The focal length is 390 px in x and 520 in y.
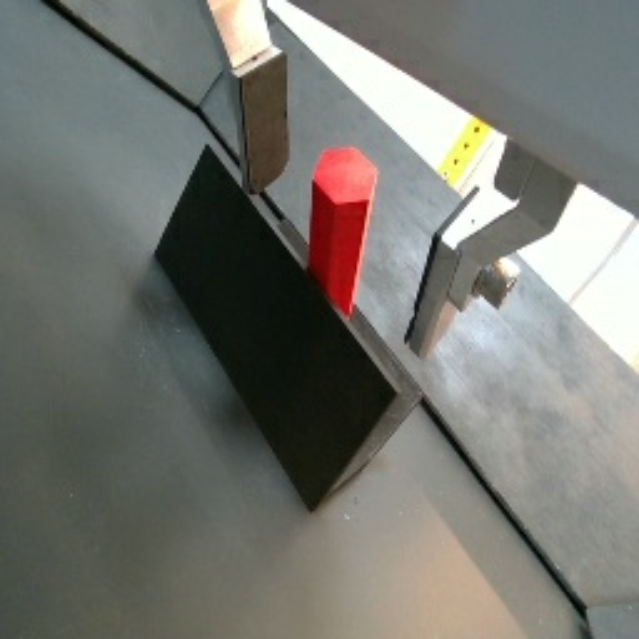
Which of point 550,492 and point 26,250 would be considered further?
point 550,492

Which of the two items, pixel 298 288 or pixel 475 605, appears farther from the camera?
pixel 475 605

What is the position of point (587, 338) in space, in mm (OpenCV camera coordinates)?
(284, 12, 399)

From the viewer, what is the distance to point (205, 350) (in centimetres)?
16.7

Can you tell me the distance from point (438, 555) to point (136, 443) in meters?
0.155

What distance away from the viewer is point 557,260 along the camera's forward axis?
488mm

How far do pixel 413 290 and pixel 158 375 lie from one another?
31.5cm

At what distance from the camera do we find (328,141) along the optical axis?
1.606 ft

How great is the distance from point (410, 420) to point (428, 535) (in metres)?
0.109

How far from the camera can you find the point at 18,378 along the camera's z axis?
0.099 m

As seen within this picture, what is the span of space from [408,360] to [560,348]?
6.34 inches

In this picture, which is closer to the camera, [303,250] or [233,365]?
[233,365]

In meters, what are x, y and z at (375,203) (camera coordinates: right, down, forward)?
(0.074, -0.103, 0.453)

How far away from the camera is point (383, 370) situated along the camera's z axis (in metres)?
0.139

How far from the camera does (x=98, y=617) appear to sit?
0.078m

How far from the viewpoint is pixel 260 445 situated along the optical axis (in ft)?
0.500

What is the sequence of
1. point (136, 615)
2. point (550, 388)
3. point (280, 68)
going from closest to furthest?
point (136, 615), point (280, 68), point (550, 388)

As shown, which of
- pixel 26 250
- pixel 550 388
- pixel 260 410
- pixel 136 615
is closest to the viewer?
pixel 136 615

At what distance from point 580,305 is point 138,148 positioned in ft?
1.623

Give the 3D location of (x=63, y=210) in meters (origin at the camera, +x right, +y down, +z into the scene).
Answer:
(-0.102, -0.034, 0.159)

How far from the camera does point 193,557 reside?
0.332 feet

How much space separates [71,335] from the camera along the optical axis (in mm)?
120

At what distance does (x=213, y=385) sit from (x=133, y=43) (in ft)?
1.228
